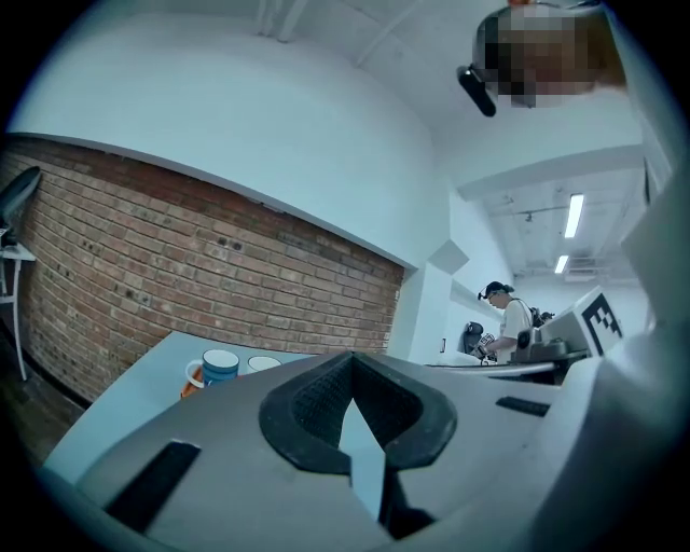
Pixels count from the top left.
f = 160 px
> Which is nearer in depth, the blue cup at pixel column 218, row 368 or the spot at column 205, row 274?
The blue cup at pixel column 218, row 368
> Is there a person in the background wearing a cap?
Yes, someone in the background has a dark cap on.
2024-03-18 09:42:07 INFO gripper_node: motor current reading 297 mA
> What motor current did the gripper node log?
297 mA
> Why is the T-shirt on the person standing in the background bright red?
It isn't red; that person's T-shirt is white.
> How far is the spot at column 307, row 150 from me, looking through this camera?
About 654 mm
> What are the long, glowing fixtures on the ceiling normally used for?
Lighting the room
